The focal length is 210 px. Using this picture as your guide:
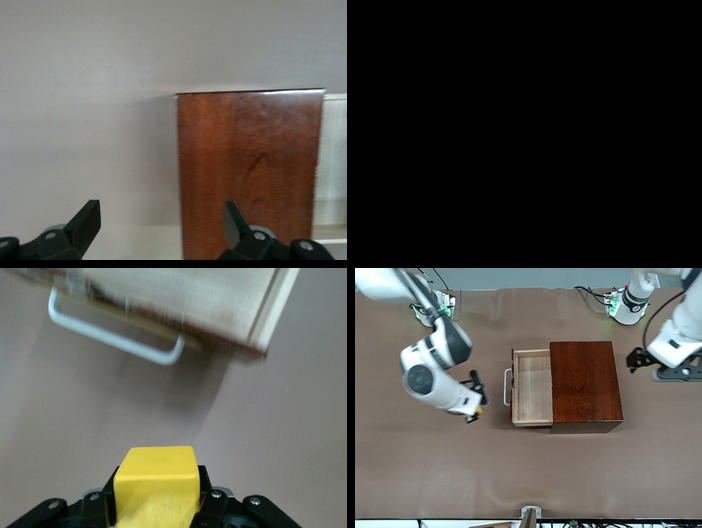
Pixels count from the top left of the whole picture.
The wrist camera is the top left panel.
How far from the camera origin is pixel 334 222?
0.509 m

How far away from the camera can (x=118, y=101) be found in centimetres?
59.6

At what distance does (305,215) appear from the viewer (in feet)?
1.322

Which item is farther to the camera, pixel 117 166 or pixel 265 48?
pixel 117 166

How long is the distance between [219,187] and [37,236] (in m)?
0.661

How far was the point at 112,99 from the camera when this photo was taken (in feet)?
1.956

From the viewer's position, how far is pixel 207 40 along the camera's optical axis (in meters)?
0.554

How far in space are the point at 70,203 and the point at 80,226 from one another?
2.091 feet

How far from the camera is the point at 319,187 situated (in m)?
0.492

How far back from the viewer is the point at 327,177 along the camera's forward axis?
488mm

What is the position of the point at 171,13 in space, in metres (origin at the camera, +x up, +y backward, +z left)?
(0.310, -0.546, 0.008)

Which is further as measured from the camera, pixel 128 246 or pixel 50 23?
pixel 128 246

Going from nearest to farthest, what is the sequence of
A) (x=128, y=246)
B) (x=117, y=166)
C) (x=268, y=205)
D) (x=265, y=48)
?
(x=268, y=205) < (x=265, y=48) < (x=117, y=166) < (x=128, y=246)

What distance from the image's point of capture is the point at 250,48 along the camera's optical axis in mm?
551

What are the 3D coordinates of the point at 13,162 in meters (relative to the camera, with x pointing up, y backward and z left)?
(-0.095, -0.649, 0.505)

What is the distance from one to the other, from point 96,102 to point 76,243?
21.04 inches

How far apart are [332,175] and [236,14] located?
18.12 inches
